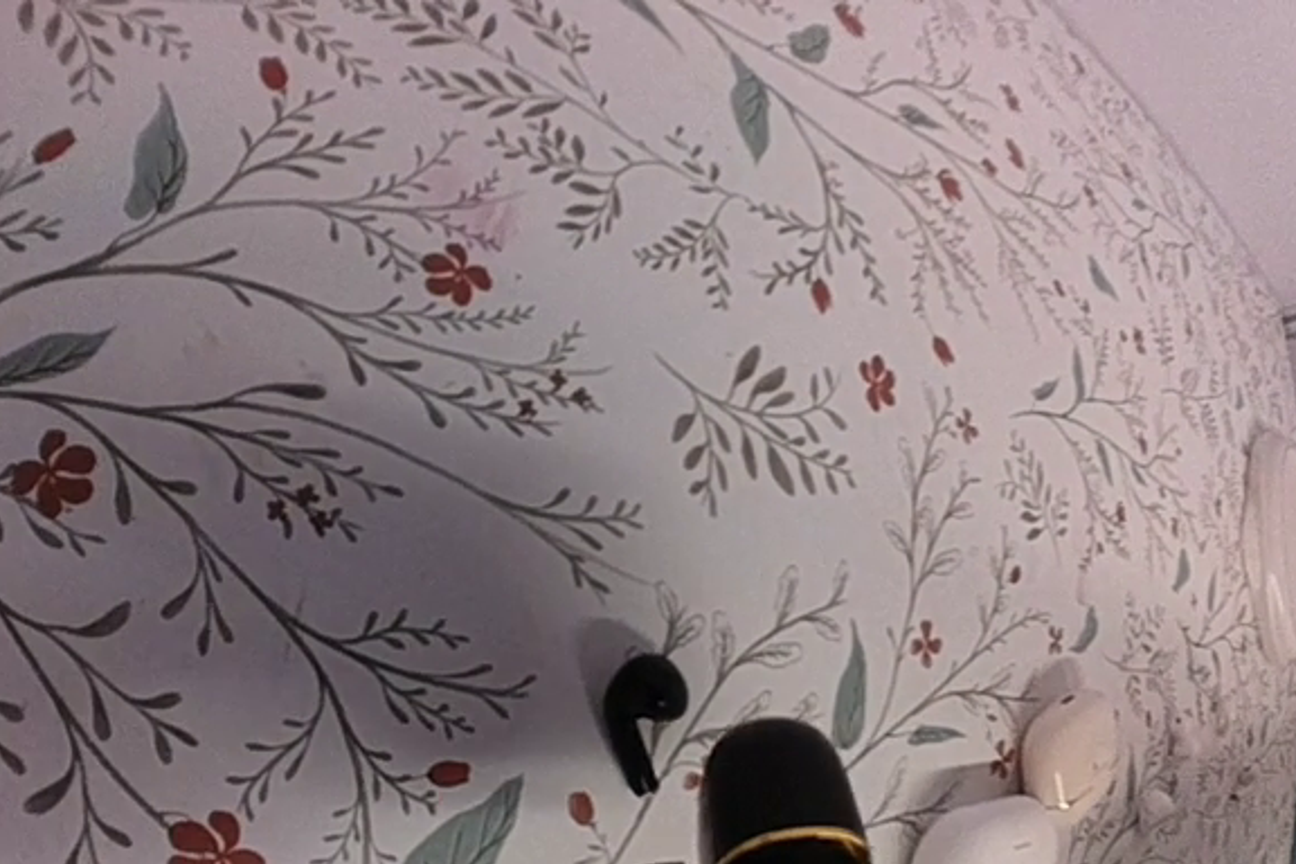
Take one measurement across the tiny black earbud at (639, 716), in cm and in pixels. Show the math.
Real size ≈ 2.6 cm
Opposite edges: (621, 767), (662, 655)
Size in the image = √((662 - 621)² + (767 - 655)²) = 119 px
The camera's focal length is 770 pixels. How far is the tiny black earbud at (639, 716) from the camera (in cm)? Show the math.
Depth = focal length · real size / size in the image = 770 · 2.6 / 119 = 16.8 cm
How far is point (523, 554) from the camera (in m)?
0.157
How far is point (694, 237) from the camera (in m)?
0.187
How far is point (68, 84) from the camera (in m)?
0.114
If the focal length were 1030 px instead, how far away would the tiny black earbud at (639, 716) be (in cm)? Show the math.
Depth = focal length · real size / size in the image = 1030 · 2.6 / 119 = 22.5 cm
